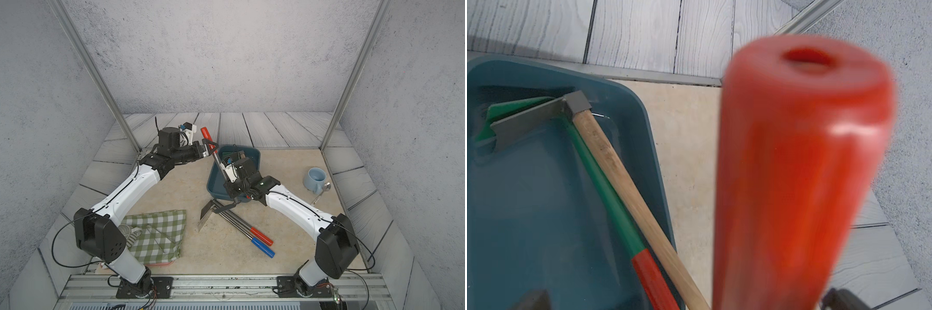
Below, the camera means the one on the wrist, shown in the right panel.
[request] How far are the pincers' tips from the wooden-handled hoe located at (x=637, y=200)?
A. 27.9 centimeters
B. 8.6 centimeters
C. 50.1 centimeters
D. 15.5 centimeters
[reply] A. 27.9 centimeters
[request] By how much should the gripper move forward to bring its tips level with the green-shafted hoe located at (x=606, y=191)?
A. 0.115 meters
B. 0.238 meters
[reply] B. 0.238 meters
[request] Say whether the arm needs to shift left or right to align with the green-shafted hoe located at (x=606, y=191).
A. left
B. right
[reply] A. left
